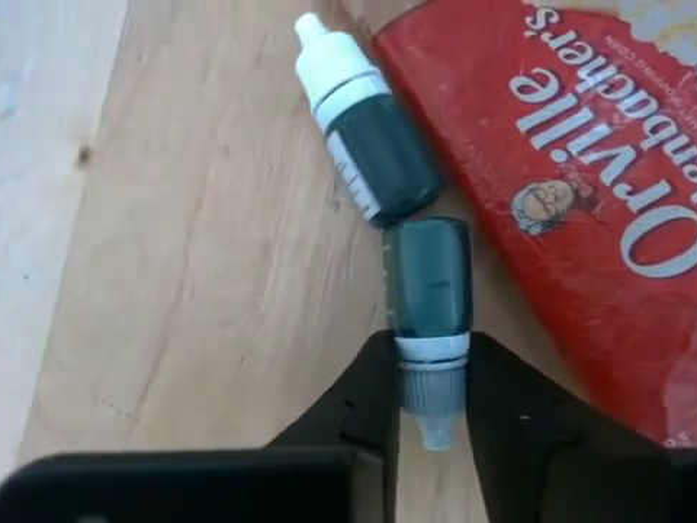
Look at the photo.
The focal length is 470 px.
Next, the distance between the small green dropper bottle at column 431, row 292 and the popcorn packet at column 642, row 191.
4.6 cm
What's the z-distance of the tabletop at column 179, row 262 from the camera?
11.0 cm
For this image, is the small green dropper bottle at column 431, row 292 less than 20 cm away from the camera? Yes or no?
yes
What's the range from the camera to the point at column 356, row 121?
9.3 cm
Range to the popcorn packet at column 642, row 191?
8.8 cm
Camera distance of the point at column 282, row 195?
11.0 cm
